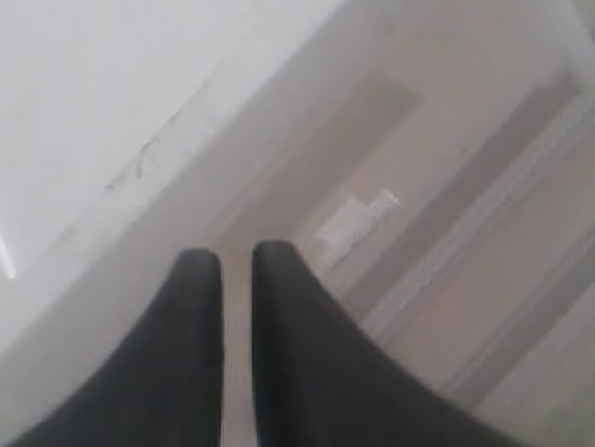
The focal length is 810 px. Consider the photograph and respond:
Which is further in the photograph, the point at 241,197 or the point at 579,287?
the point at 579,287

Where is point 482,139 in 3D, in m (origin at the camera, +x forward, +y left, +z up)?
(0.245, -0.054, 0.025)

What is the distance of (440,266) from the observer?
26.4 cm

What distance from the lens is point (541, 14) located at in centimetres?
23.0

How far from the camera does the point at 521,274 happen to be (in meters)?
0.28

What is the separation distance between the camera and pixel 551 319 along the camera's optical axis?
0.991 feet

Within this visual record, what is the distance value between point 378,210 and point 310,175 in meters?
0.03

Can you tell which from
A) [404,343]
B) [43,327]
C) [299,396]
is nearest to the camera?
[299,396]

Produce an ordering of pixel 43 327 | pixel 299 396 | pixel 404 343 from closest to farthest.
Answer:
pixel 299 396
pixel 43 327
pixel 404 343

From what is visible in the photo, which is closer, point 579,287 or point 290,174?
point 290,174

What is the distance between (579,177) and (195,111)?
0.14 metres

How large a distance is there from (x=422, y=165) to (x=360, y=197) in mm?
22

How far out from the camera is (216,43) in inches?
7.88

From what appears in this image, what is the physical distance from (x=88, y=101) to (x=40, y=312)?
63mm

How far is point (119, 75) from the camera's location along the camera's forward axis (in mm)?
216

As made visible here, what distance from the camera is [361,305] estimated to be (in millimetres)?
253

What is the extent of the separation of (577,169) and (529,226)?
0.02 m

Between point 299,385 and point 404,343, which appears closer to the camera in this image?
point 299,385

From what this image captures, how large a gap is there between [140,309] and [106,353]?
0.01m

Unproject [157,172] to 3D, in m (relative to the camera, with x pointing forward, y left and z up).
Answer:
(0.187, 0.033, 0.012)

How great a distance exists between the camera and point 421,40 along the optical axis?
0.691 ft

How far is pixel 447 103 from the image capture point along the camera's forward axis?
0.23m

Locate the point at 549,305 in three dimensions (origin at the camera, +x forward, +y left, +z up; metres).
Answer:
(0.297, -0.086, -0.027)
